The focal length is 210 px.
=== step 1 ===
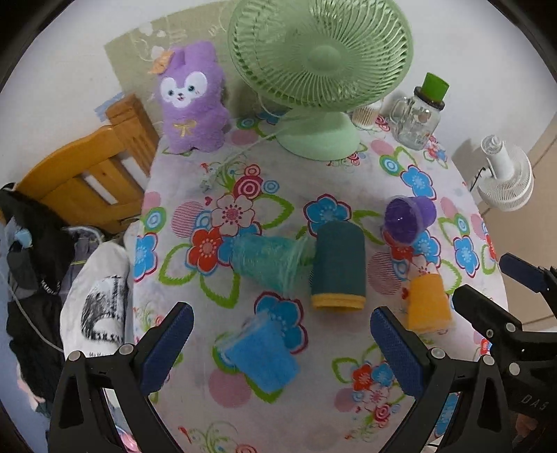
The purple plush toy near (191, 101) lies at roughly 28.4 cm from the camera.
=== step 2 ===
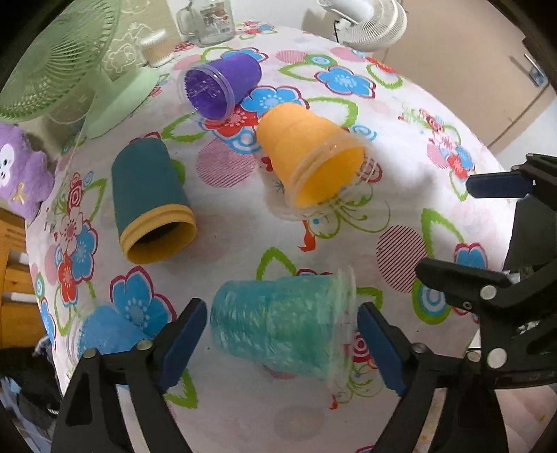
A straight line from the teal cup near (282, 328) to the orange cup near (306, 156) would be 9.5 cm long.
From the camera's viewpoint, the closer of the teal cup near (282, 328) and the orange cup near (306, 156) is the teal cup.
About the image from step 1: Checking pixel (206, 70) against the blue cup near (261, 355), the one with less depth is the blue cup near (261, 355).
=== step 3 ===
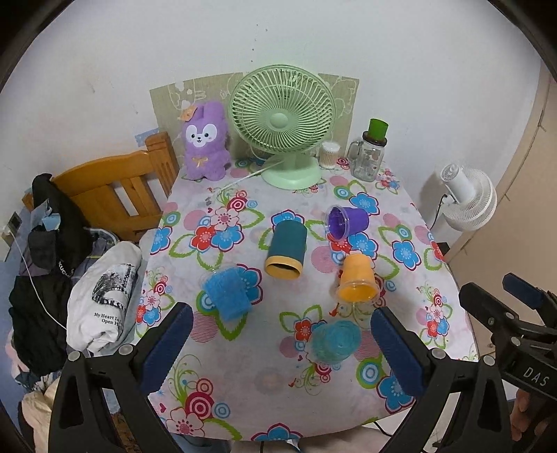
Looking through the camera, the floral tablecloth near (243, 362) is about 30.9 cm away.
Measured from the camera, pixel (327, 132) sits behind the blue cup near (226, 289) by 7.5 cm.
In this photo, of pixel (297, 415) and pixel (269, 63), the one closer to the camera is pixel (297, 415).
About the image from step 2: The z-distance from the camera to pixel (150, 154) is 15.2 cm.
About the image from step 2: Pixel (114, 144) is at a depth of 21.7 cm.
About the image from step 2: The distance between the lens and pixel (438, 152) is 19.3 cm.
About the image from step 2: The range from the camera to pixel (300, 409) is 14.3 cm.
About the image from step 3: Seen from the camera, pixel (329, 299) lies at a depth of 37.8 cm.
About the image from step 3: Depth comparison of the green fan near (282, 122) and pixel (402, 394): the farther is the green fan near (282, 122).
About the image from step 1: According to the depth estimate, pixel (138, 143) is 36.7 cm from the camera.
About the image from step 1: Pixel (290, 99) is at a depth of 23.7 cm.
